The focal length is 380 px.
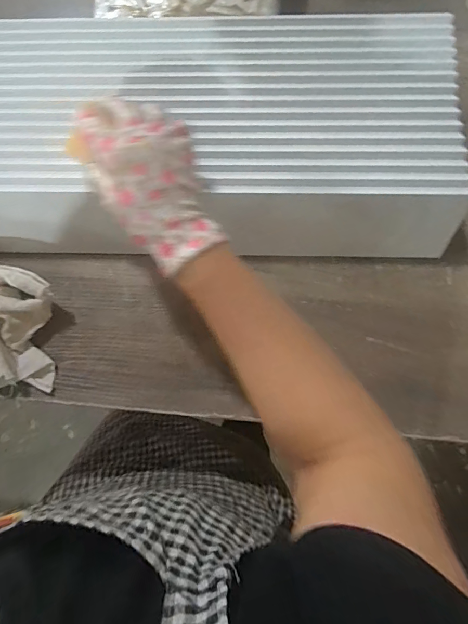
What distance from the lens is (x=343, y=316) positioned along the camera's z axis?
0.442 metres

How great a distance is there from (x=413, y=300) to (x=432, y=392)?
3.68 inches

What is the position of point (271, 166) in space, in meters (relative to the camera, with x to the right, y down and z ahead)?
(0.037, -0.151, 0.362)

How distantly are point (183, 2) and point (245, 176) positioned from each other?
23.7 cm

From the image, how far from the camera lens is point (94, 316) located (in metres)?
0.426

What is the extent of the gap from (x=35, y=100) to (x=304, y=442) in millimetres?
405

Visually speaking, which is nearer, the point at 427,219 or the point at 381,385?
the point at 427,219

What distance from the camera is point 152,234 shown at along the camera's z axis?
27.6cm

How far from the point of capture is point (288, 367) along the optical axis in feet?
0.955

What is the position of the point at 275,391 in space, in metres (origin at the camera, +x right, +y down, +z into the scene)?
(0.026, 0.049, 0.291)

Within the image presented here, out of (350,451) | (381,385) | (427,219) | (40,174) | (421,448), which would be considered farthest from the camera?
(421,448)

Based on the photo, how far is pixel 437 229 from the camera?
0.409 meters

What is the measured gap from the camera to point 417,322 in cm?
44.7

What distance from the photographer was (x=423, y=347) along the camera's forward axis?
448 mm

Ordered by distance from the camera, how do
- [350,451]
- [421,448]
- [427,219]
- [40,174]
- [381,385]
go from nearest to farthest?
[350,451]
[40,174]
[427,219]
[381,385]
[421,448]

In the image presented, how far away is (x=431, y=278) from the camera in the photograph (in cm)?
44.7

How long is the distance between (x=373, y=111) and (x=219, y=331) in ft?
0.923

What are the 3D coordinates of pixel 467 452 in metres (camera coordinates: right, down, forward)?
(0.683, 0.377, 1.351)

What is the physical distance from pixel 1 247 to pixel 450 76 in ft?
1.730

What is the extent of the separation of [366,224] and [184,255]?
8.66 inches

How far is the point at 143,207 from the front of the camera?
0.268 m

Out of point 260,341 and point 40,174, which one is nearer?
point 260,341

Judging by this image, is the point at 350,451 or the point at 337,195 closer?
the point at 350,451
